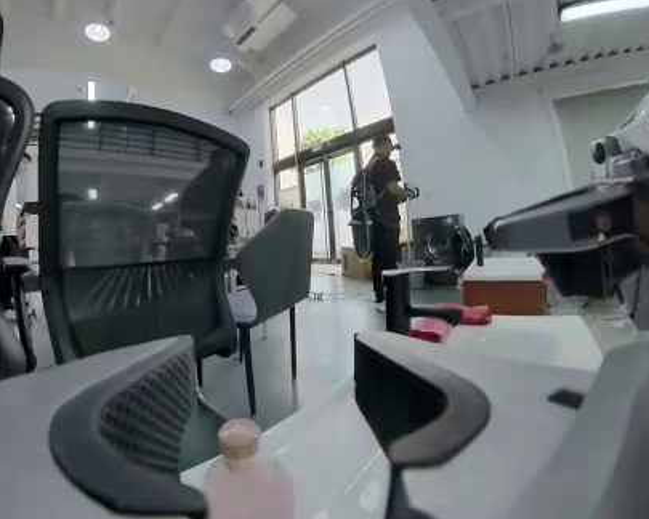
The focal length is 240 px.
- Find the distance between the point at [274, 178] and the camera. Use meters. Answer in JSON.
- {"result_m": 6.09}
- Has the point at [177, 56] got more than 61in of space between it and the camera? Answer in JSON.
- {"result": true}
